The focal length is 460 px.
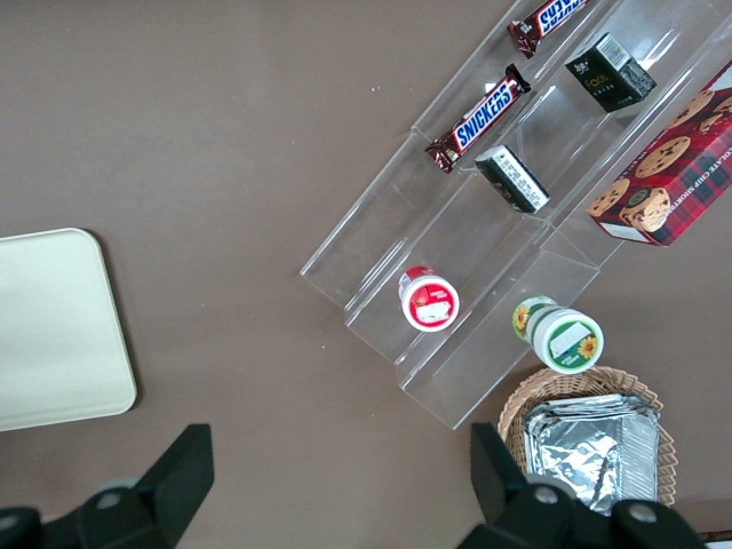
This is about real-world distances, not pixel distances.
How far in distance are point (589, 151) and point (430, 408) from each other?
0.381 meters

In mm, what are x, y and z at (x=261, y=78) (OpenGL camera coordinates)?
(-138, 238, -563)

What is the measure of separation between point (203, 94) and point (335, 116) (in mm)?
165

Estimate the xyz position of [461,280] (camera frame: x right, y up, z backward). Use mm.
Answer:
(119, -13, -613)

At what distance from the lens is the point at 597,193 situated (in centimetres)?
45.5

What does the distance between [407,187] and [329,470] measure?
42.1cm

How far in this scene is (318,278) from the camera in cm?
61.1

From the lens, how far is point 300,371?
63.4cm

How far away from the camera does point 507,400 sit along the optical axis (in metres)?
0.637

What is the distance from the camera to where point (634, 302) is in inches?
24.94

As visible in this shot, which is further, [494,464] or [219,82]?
[219,82]

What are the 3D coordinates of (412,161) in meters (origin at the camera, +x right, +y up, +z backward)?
(0.051, 0.141, -0.584)

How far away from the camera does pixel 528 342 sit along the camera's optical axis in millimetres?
421

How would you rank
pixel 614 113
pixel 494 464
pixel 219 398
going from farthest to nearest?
pixel 219 398 → pixel 614 113 → pixel 494 464

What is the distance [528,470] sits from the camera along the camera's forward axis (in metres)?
0.601

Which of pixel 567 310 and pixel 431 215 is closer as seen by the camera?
pixel 567 310

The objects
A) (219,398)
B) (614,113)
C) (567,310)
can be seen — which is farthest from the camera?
(219,398)

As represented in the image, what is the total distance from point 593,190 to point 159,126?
1.674 ft

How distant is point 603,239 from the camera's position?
0.501 m

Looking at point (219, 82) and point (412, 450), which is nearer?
point (219, 82)

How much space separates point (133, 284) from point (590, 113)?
633mm

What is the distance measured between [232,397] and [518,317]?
41.3cm

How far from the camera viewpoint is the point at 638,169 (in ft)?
1.323
